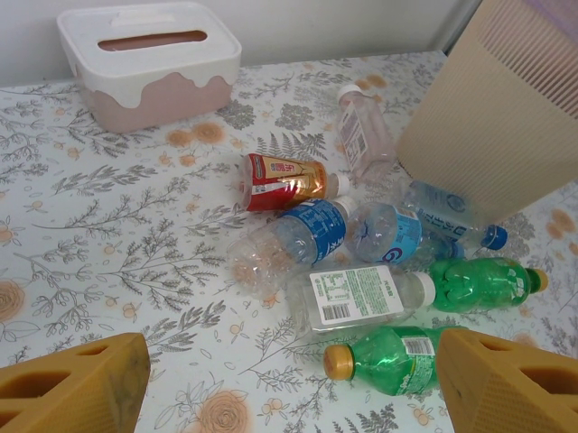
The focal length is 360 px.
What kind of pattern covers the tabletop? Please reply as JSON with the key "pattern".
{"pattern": "flowers and leafy sprigs"}

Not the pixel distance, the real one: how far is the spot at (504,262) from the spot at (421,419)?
7.9 in

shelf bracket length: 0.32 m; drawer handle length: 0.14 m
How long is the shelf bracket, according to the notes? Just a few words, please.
0.32 m

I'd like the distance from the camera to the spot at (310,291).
13.7 in

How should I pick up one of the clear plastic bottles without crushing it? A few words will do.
Grip it gently around the middle.

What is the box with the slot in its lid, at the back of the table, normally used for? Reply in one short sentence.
It normally holds tissues that are pulled out through the slot.

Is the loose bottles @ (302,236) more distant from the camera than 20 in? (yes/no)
no

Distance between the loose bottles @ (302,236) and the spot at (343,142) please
8.8 in

